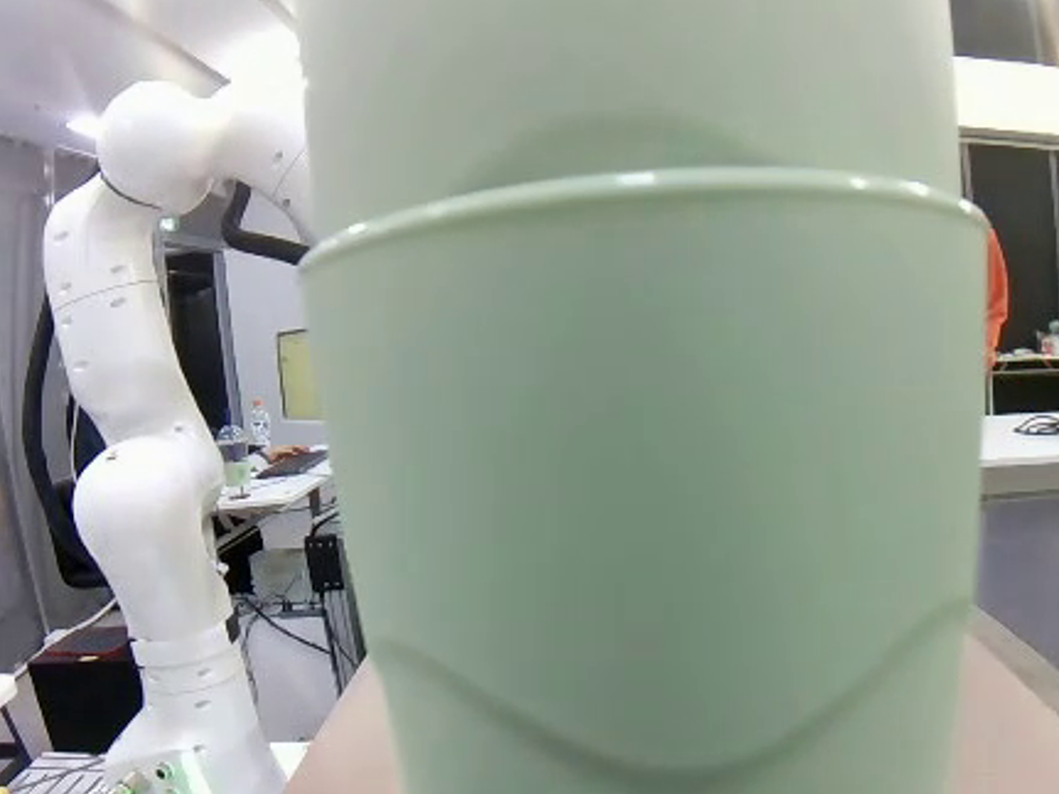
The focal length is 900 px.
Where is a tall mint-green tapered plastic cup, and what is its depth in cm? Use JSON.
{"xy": [654, 416], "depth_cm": 6.5}
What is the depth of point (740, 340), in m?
0.06
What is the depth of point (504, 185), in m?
0.07
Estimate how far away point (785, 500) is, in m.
0.07
